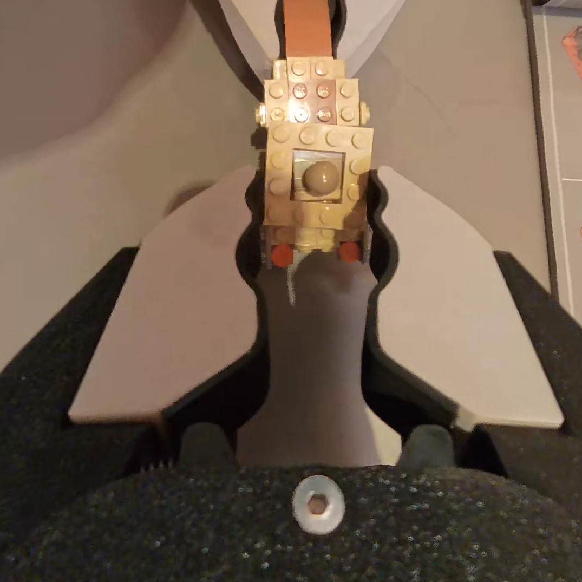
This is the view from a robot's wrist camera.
what is the distance from camera to the point at (303, 240) minus the distance to the point at (514, 494)
(in inches) Around 3.4 inches deeper.
the depth at the point at (372, 567)? (in inches) Somewhere near 2.0 inches.
i need the depth for the point at (247, 338)
(in inches) I'd say 3.0 inches.
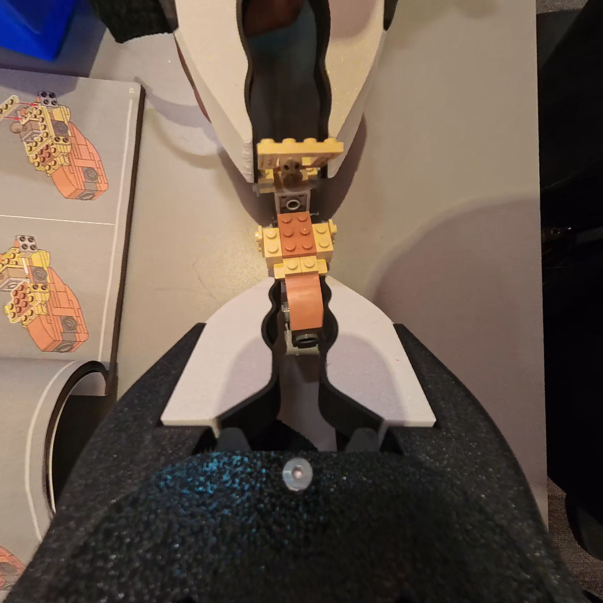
the depth at the point at (158, 122)? (in inches) Somewhere near 6.5 inches.
i need the depth for the point at (285, 352)
(in inches) I'd say 6.3 inches.
